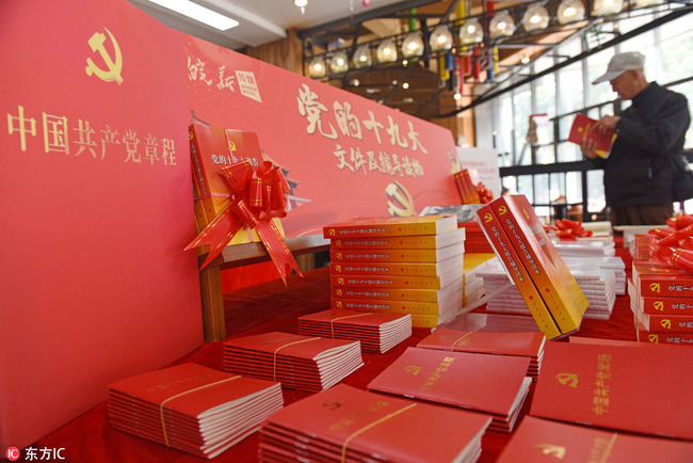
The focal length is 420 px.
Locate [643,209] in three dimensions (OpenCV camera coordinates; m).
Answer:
(2.07, -0.15, 2.95)

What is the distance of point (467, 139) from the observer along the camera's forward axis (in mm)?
14289

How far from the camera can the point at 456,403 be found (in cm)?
60

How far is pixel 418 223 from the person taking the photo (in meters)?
1.11

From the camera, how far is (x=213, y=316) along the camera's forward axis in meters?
1.08

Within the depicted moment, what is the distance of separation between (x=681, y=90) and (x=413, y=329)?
29.8 feet

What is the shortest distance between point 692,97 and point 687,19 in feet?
4.30

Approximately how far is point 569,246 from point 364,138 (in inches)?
42.0

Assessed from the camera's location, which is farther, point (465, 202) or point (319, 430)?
point (465, 202)

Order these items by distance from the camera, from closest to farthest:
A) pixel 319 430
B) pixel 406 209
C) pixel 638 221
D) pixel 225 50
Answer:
pixel 319 430, pixel 225 50, pixel 406 209, pixel 638 221

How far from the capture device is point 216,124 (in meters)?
1.27

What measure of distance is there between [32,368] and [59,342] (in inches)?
2.2

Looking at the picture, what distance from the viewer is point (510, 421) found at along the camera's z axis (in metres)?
0.57

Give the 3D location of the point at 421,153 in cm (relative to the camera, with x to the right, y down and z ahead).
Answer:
(52, -54, 291)

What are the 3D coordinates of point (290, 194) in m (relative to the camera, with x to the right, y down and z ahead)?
(-0.20, -0.13, 1.50)

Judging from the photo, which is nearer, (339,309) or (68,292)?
(68,292)

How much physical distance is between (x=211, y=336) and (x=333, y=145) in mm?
1034

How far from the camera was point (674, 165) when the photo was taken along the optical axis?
274 cm

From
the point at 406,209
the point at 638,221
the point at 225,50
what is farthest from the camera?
the point at 638,221

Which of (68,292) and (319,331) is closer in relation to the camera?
(68,292)

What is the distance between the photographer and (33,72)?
0.68 meters

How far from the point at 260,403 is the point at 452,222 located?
2.60 ft

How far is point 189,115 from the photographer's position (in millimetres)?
1166
